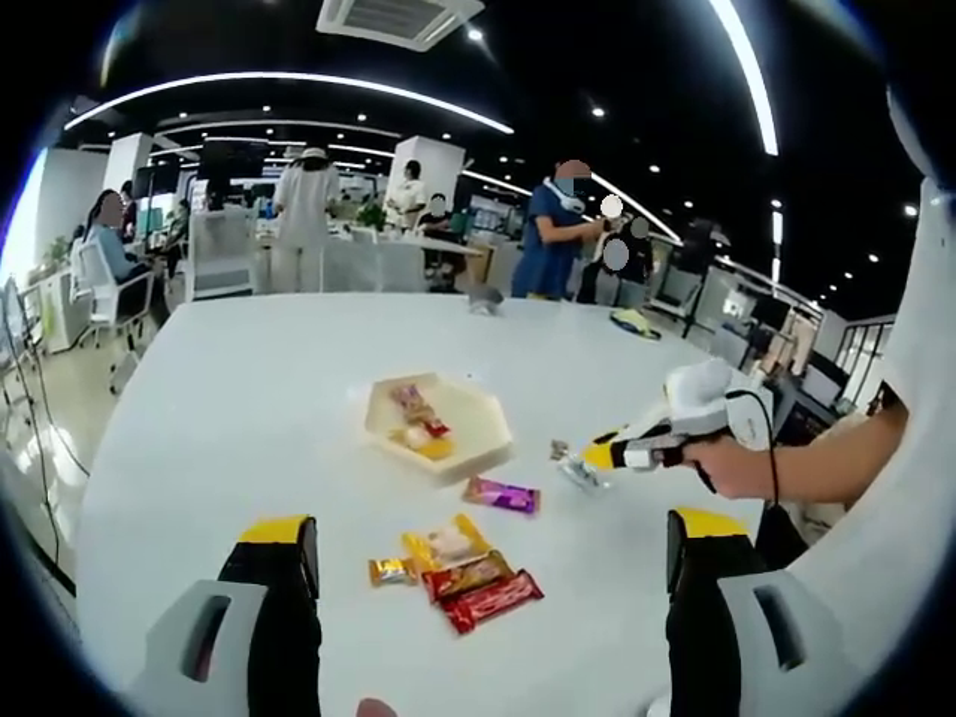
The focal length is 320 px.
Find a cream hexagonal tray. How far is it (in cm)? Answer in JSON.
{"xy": [472, 414], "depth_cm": 48.6}
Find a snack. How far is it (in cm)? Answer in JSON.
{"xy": [483, 492], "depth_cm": 34.6}
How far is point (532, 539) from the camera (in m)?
0.31
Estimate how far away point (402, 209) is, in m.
3.50
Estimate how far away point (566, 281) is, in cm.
169.1
